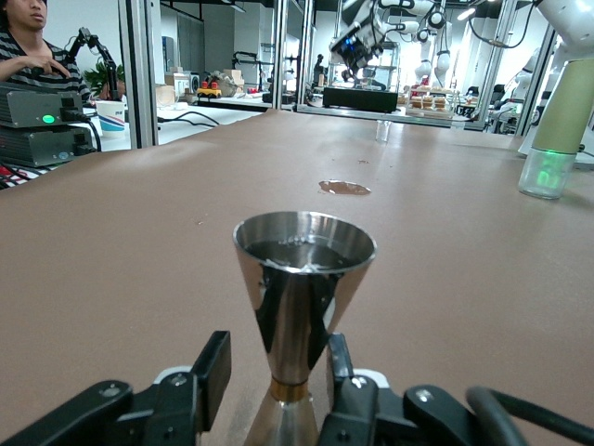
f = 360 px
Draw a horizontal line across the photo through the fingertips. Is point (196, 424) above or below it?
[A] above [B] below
[B] below

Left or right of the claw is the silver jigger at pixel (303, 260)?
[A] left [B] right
[B] right

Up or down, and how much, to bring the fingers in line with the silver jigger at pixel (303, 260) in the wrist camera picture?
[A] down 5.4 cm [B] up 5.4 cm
[B] up 5.4 cm

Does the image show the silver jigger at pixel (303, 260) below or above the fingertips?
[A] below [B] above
[B] above

